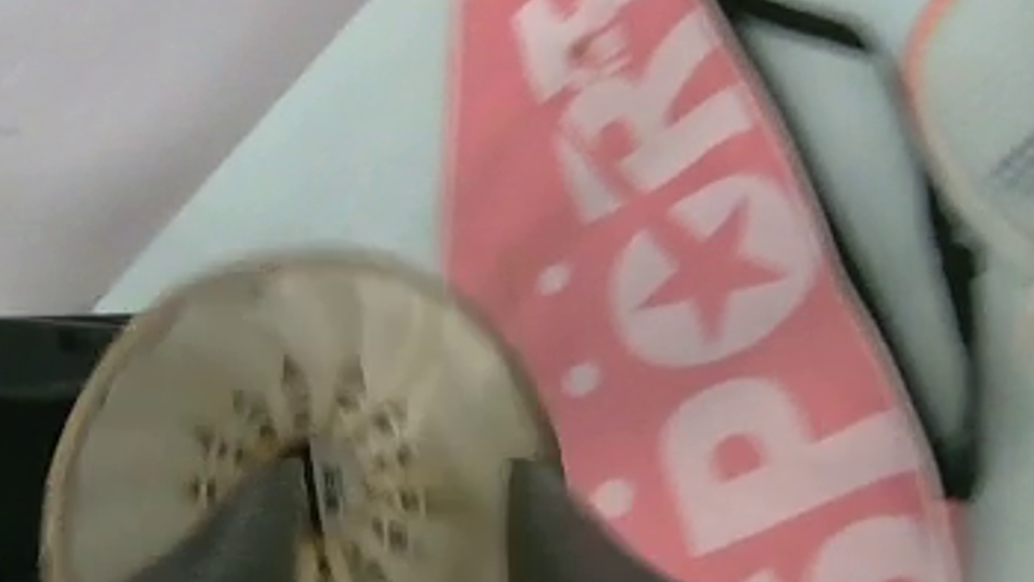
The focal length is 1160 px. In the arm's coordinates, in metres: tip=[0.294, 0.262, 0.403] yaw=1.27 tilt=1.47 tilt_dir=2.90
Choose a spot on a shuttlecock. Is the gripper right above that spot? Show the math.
Shuttlecock: pixel (370, 376)
Spot straight below the gripper: (420, 494)
Offset right in the image: about -0.004 m
Offset up in the image: about 0.017 m
Image right, in the arm's axes = (cos(yaw), sin(yaw)) = (cos(1.27), sin(1.27)) = (0.296, 0.955)
Image up, in the arm's axes = (-sin(yaw), cos(yaw)) = (-0.955, 0.296)
Move = offset right * image right + offset up * image up = -0.004 * (0.296, 0.955) + 0.017 * (-0.955, 0.296) = (-0.017, 0.001) m
Target = tip + move = (0.294, 0.262) + (-0.017, 0.001) = (0.277, 0.263) m
Length of the move = sqrt((-0.017)^2 + 0.001^2) = 0.017 m
Lined up (within 0.02 m)? 0.017 < 0.02, so yes
